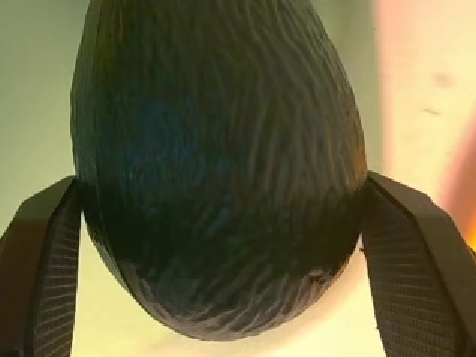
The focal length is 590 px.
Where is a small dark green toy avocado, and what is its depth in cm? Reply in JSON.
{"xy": [219, 139], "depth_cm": 10.1}
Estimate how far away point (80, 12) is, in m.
0.172
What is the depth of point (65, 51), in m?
0.175
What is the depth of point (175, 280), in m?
0.111
